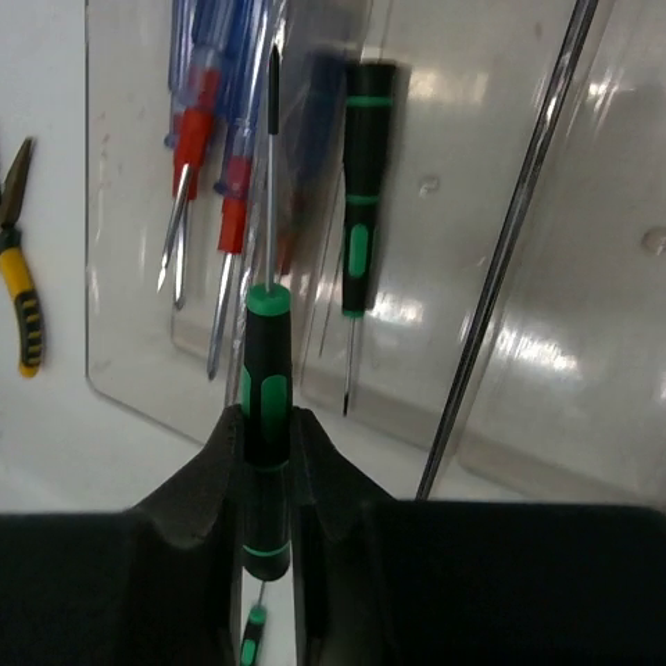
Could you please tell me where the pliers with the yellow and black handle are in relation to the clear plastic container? The pliers are next to the clear plastic container, on its left.
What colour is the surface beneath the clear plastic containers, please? White
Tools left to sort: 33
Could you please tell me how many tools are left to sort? 33 tools
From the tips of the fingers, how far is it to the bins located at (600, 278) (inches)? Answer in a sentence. The bins located at (600, 278) is located 5.1 in from the end effector's fingertips.
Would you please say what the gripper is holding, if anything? A black and green screwdriver
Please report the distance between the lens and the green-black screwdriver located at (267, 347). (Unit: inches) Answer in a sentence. From where the picture was taken, the green-black screwdriver located at (267, 347) is about 5.1 in away.
